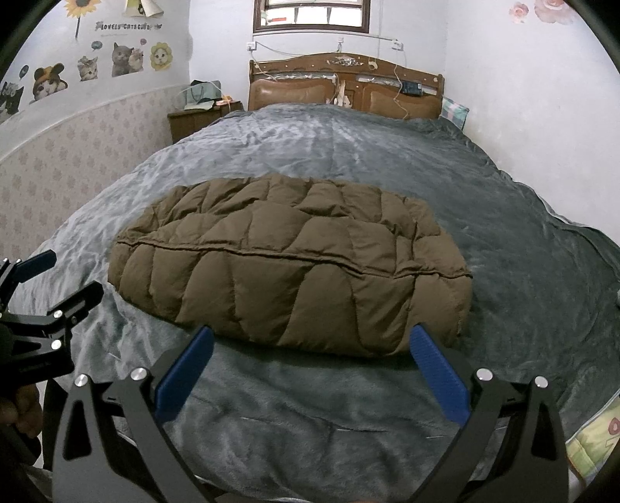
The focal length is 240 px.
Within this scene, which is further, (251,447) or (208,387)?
(208,387)

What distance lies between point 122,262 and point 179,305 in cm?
12.1

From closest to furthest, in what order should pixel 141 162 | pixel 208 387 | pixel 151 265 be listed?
pixel 208 387 < pixel 151 265 < pixel 141 162

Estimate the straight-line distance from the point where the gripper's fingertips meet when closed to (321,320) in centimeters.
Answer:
12.2

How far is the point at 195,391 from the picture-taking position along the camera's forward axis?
210mm

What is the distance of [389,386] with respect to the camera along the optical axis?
0.23 meters

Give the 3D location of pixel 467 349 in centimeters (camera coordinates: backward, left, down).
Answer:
(-26.4, -21.6, 13.1)

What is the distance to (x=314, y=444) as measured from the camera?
7.22 inches

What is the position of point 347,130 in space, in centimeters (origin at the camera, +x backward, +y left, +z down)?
(-122.1, -20.2, -71.0)

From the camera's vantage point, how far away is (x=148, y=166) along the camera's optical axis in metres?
0.72

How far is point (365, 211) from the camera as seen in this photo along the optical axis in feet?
1.13

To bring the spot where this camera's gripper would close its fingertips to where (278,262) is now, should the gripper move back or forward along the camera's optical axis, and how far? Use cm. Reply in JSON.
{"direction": "forward", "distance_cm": 12.3}

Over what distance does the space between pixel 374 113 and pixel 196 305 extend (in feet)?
6.60

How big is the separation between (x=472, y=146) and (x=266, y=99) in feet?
5.58

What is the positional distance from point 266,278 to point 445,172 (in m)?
0.89

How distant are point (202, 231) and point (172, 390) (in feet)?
0.84

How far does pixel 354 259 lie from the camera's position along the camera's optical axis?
0.868 ft

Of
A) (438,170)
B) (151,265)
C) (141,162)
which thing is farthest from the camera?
(141,162)

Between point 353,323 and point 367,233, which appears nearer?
point 353,323

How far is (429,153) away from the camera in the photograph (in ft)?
3.31

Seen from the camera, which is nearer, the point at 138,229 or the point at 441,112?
the point at 138,229

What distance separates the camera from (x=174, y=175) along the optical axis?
24.90 inches

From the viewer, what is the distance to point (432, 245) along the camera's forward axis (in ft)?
1.05

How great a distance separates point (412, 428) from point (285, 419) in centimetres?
13.7

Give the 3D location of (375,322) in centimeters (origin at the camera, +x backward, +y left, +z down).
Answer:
(-24.4, -6.8, 7.2)

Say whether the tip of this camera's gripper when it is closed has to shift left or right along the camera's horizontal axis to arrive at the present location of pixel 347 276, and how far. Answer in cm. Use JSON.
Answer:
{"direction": "right", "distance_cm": 3.7}

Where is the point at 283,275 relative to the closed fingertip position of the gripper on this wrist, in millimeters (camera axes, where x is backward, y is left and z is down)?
(-121, 31, -15)
